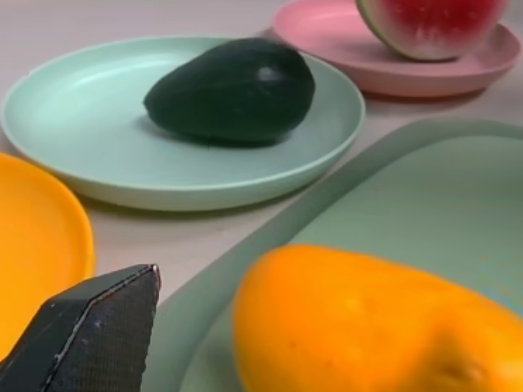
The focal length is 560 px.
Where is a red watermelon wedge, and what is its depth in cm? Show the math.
Position in the image: (432, 11)
Edges: (357, 7), (498, 25)
Span in pixels = sqrt((498 - 357)**2 + (25 - 7)**2) = 142 px
True span ~ 10.2 cm
Depth = focal length * true span / span in pixels = 560 * 10.2 / 142 = 40.2 cm
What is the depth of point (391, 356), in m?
0.122
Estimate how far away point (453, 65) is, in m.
0.402
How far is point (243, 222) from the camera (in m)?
0.246
